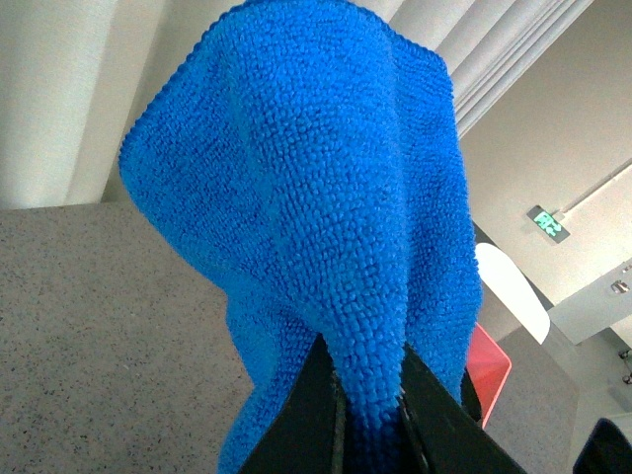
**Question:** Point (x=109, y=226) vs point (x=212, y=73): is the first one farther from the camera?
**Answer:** Yep

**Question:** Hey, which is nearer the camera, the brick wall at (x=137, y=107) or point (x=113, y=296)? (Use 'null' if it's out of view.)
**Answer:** null

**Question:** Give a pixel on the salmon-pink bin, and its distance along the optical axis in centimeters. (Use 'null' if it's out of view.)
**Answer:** (x=492, y=371), 56 cm

